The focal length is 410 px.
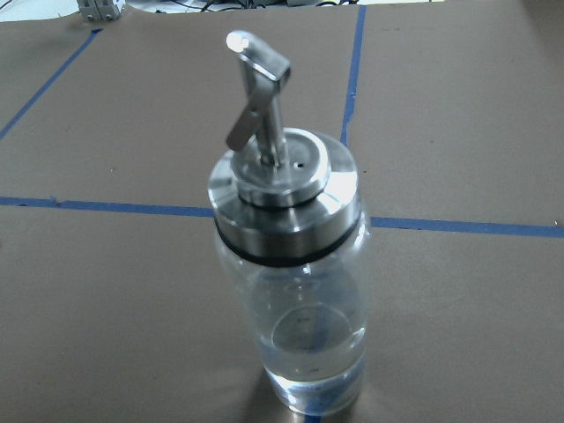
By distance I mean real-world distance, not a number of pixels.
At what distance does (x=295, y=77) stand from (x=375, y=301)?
11.80 inches

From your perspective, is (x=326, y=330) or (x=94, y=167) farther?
(x=94, y=167)

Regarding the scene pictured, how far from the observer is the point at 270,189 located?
0.408ft

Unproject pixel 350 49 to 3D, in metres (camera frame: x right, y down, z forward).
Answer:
(0.084, -0.200, 0.509)

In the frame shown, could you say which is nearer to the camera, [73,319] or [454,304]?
[454,304]

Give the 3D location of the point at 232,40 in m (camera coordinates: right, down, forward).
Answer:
(-0.014, -0.045, 0.108)

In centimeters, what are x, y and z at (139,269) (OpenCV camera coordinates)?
(-11.4, 4.7, 32.4)

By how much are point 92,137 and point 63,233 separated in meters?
0.14

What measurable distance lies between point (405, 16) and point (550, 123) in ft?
0.86

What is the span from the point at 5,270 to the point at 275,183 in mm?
319

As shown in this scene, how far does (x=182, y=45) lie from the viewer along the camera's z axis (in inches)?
22.29

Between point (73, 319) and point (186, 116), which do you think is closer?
point (73, 319)

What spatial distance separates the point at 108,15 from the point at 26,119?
0.792 ft

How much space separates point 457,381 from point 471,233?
11.5cm

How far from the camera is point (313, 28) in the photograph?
556 mm

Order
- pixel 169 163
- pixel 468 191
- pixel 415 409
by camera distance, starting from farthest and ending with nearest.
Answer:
pixel 169 163 > pixel 468 191 > pixel 415 409

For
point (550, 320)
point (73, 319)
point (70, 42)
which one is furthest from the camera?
point (70, 42)

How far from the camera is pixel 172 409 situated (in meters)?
0.25

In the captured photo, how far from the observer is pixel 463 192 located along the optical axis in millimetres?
339

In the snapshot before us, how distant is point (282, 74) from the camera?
0.352 ft

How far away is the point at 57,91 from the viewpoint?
1.717 feet

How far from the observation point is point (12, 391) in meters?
0.27

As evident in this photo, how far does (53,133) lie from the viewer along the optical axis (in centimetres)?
46.2
